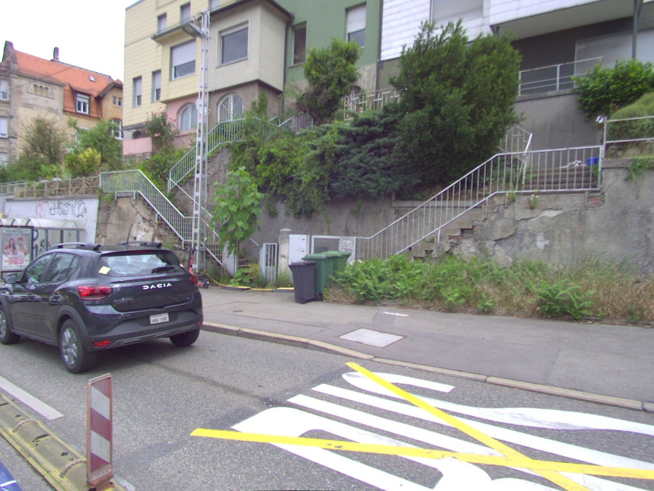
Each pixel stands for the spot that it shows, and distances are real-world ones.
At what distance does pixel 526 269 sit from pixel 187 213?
42.2ft

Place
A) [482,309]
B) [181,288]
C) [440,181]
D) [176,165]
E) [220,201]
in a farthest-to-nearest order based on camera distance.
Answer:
[176,165]
[220,201]
[440,181]
[482,309]
[181,288]

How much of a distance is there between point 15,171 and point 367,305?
3994cm

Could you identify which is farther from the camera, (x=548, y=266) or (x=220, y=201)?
(x=220, y=201)

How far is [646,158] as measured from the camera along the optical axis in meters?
7.89

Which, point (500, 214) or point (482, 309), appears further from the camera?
point (500, 214)

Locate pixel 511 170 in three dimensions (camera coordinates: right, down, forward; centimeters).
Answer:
(518, -205, 1188)

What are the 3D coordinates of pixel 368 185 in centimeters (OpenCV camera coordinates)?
(114, -162, 1151)

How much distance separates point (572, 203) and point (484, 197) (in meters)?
2.80

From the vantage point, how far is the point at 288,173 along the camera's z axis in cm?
1386

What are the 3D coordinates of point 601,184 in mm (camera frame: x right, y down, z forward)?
(6257, -1361, 9807)

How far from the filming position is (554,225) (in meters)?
8.64

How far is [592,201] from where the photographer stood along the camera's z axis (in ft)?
27.5

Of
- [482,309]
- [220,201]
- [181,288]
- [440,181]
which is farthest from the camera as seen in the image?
[220,201]

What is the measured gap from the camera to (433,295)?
8.27 meters

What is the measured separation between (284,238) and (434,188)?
17.2 ft

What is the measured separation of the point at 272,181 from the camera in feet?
46.5

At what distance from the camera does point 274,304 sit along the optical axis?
9.27 meters

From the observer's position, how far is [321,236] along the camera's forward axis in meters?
13.4

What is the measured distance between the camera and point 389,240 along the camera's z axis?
12.2m

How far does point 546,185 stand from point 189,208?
41.6 ft

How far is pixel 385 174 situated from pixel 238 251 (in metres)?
5.05

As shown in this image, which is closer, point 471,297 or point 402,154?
point 471,297
